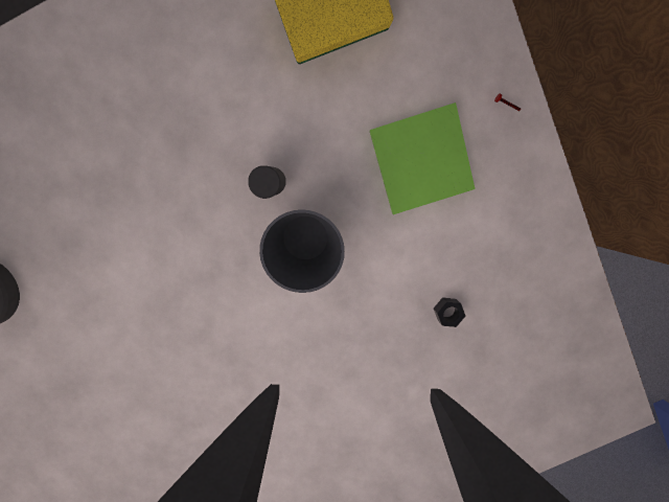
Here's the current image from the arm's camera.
The cup at pixel [301, 251] is how far from the camera? Roughly is fine. 45 cm
Taking depth into account, what's the distance between the cup at pixel [301, 251] and the nut at pixel [454, 317]? Roughly is fine. 21 cm
So how far away from us is the bolt at pixel [506, 103] in this picture? Roughly is fine. 42 cm
Can you tell how far the cylinder at pixel [267, 181] is from the camera? Roughly is fine. 37 cm
From where this photo was taken, how far away is the sponge at pixel [331, 24]? Roughly is fine. 38 cm
Depth-wise, the spot at pixel [574, 470] or the tile at pixel [422, 158]: which comes first? The tile at pixel [422, 158]
I want to know how far the spot at pixel [469, 128] is from the camera. Roughly is fine. 43 cm
please estimate depth for the nut at pixel [454, 317]
Roughly is fine. 47 cm
